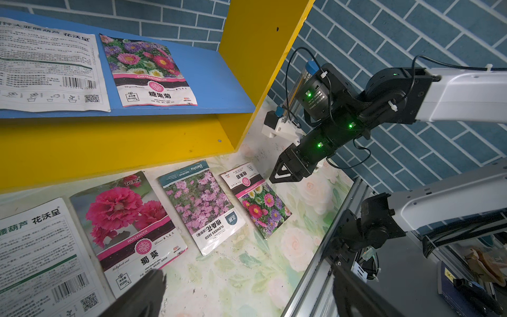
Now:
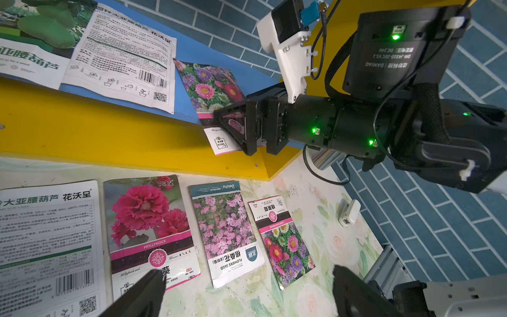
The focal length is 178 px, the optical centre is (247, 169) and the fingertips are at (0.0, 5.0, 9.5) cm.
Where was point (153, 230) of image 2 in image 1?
[132, 225]
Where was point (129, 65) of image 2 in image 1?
[49, 75]
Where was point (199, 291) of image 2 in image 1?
[190, 262]
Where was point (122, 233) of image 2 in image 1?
[103, 235]
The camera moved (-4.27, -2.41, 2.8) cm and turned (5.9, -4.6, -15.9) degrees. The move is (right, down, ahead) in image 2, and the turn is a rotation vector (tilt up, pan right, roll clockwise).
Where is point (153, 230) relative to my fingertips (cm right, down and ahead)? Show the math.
Same point in image 1: (132, 225)
Lens distortion: small
Corrected for the turn = (132, 225) rotated by (-5.9, 4.6, 15.9) degrees = (135, 211)
Shift in y = 211 - 230 = -19 px
Pixels from centre = 211 - 169 = 42 px
Depth = (focal length × move down - pixels from centre × move ahead) / shift = (178 × (-2.41) - 42 × 2.8) / (-19) = (-428.98 - 117.6) / (-19) = -546.58 / (-19) = 28.8 cm
Right of the camera ≈ -15.3 cm
Down from the camera ≈ 9.2 cm
Offset = (right, down, depth) - fingertips = (-15.3, 9.2, 28.8) - (0.0, 5.0, 9.5) = (-15.3, 4.2, 19.3) cm
Is that point where the fingertips would close? no
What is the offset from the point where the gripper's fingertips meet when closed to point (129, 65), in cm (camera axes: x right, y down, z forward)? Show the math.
Same point in image 1: (49, 75)
Lens distortion: small, but non-square pixels can throw off triangulation
Depth by eye ≈ 22.9 cm
Right of the camera ≈ -15.3 cm
Down from the camera ≈ -12.6 cm
Offset = (right, down, depth) - fingertips = (-15.3, -12.6, 22.9) - (0.0, 5.0, 9.5) = (-15.3, -17.6, 13.4) cm
Is that point where the fingertips would close? no
